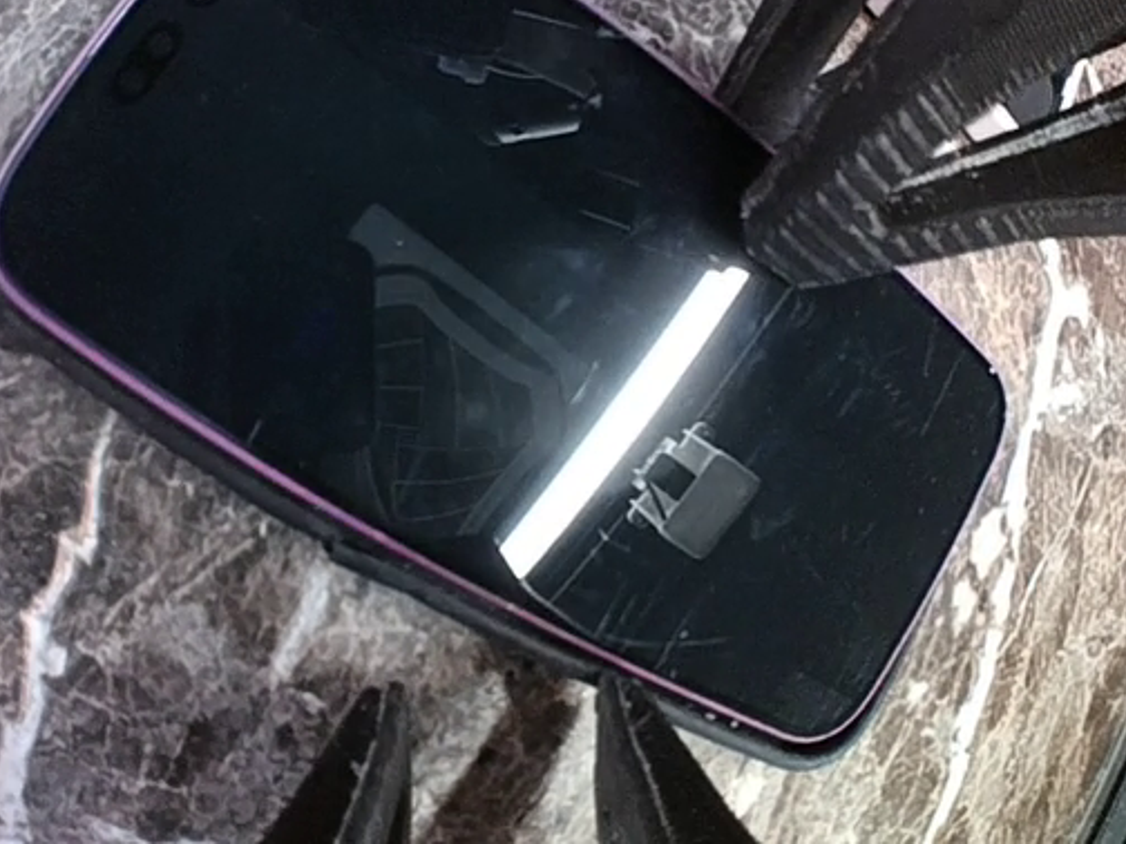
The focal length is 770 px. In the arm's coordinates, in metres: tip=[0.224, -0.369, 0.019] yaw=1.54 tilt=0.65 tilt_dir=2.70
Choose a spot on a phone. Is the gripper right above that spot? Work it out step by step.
Phone: pixel (363, 213)
Spot straight below the gripper: (489, 701)
Error right in the image ≈ -0.019 m
Error up in the image ≈ 0.063 m
Image right, in the arm's axes = (cos(yaw), sin(yaw)) = (cos(1.54), sin(1.54)) = (0.031, 1.000)
Image up, in the arm's axes = (-sin(yaw), cos(yaw)) = (-1.000, 0.031)
Move = error right * image right + error up * image up = -0.019 * (0.031, 1.000) + 0.063 * (-1.000, 0.031) = (-0.064, -0.017) m
New position = tip + move = (0.224, -0.369) + (-0.064, -0.017) = (0.160, -0.386) m
Distance to move = sqrt((-0.064)^2 + (-0.017)^2) = 0.066 m
Lined up (within 0.02 m)? 0.066 >= 0.02, so no
